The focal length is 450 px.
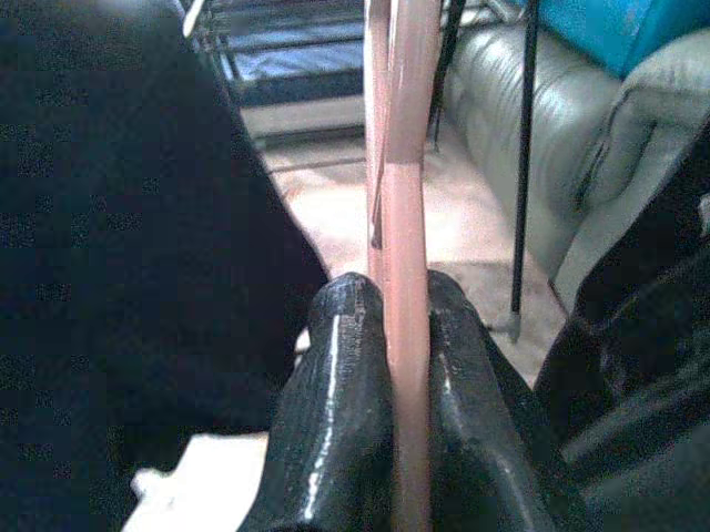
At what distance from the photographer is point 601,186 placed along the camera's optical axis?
69.0 cm

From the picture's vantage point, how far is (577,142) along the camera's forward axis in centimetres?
69.1

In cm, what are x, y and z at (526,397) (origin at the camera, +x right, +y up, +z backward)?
(2.3, -1.9, -6.2)

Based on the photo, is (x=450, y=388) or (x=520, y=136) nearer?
(x=450, y=388)

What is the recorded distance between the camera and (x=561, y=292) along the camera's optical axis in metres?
0.911

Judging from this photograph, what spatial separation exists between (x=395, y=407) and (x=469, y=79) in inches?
39.92

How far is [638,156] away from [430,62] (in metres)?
0.687

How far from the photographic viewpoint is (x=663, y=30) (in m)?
0.579

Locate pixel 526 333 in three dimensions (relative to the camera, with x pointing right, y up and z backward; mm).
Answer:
(327, -141, -867)

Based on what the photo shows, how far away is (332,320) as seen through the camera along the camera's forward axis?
6.9 cm

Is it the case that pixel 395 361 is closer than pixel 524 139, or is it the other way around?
pixel 395 361

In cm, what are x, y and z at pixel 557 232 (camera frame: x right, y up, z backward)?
(37.5, 5.2, -83.9)

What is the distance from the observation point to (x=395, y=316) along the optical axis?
0.066 meters

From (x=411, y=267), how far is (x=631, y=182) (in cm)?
70.8

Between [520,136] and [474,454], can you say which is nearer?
[474,454]

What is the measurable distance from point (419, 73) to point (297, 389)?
49 millimetres

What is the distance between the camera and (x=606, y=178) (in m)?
0.677

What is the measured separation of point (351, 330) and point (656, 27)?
720mm

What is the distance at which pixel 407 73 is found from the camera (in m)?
0.067

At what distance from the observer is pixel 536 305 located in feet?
3.004

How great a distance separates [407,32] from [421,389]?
0.169ft
